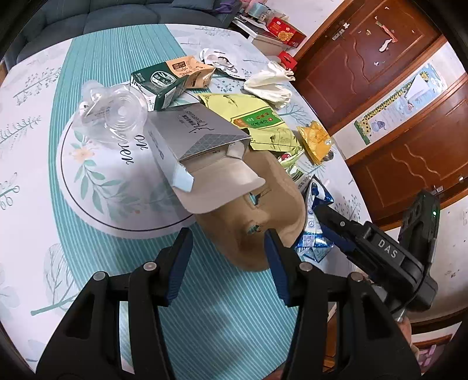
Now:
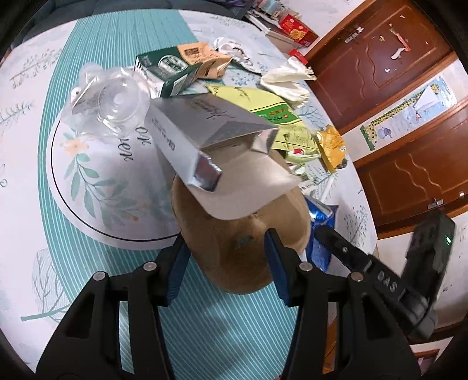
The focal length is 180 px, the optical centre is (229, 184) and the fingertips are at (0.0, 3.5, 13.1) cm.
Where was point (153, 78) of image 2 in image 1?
[146, 92]
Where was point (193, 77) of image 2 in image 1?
[182, 89]
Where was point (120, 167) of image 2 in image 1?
[122, 169]
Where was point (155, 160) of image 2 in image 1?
[152, 162]
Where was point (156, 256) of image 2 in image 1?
[157, 248]
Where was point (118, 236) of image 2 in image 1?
[123, 228]
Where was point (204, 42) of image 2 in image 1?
[190, 56]
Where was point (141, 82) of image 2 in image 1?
[138, 97]
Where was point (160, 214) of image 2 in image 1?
[159, 207]
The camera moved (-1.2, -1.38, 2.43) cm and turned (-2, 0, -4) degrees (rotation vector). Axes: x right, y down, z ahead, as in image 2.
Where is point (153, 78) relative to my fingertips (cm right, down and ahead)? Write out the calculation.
Match in image 1: (146, 92)
Lens distortion: too large to triangulate
Depth ≈ 14.6 cm
Right of the camera ≈ -7.7 cm
Down from the camera ≈ -10.7 cm
Offset = (right, down, depth) - fingertips = (-7.7, -10.7, 14.6) - (0.0, 3.5, 13.1) = (-7.7, -14.2, 1.5) cm
Between the fingers? no
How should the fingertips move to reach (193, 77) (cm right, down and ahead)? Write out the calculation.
Match in image 1: (182, 89)
Lens distortion: too large to triangulate
Depth ≈ 19.0 cm
Right of the camera ≈ -4.4 cm
Down from the camera ≈ -13.1 cm
Offset = (right, down, depth) - fingertips = (-4.4, -13.1, 19.0) - (0.0, 3.5, 13.1) = (-4.4, -16.6, 5.9) cm
Between the fingers? no
